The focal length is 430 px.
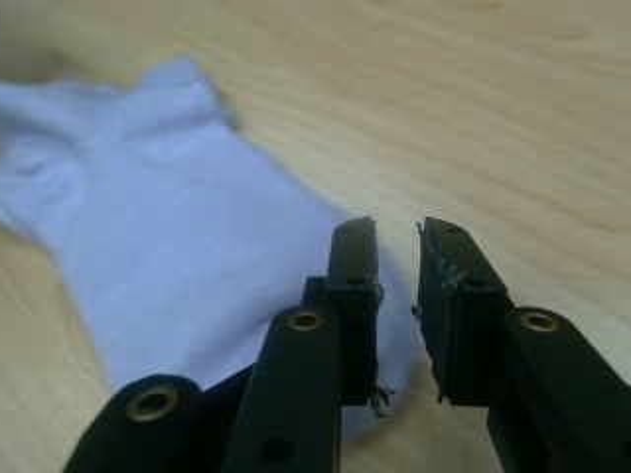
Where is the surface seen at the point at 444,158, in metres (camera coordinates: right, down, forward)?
(0.050, -0.030, 0.163)

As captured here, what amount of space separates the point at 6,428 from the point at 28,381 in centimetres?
1.4

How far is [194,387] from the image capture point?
0.212ft

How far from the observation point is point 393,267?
14.4 centimetres

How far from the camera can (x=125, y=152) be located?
0.579 feet

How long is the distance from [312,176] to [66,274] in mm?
94

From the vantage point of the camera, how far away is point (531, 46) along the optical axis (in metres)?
0.19

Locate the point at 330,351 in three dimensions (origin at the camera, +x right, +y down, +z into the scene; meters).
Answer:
(0.002, 0.017, 0.064)

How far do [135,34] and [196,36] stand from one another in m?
0.03

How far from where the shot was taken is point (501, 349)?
2.69 inches

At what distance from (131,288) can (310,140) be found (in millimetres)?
87

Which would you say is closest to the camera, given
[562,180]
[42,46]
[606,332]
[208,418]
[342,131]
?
[208,418]

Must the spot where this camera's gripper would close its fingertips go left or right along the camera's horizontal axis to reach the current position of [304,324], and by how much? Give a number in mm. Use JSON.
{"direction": "left", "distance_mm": 21}

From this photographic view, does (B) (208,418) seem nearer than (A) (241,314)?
Yes

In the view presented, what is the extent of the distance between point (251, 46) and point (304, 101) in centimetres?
4.9

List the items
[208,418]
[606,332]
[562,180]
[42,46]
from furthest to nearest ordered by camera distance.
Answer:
[42,46] > [562,180] > [606,332] > [208,418]

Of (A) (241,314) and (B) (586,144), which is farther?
(B) (586,144)

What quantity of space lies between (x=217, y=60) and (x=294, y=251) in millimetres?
122

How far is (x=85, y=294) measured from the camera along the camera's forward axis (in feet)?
0.48

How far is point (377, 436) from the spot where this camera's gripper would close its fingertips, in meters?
0.05

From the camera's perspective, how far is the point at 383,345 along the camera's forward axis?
0.375ft

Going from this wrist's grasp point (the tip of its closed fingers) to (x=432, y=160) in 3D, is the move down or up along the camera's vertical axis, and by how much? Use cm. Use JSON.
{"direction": "up", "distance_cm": 3.8}

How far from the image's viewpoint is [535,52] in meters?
0.18

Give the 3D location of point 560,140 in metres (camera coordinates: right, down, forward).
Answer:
(0.096, -0.037, 0.159)

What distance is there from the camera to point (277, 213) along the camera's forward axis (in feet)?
0.51

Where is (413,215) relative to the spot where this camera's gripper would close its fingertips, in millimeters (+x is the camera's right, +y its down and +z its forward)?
(17, -16, 42)

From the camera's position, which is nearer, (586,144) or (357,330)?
(357,330)
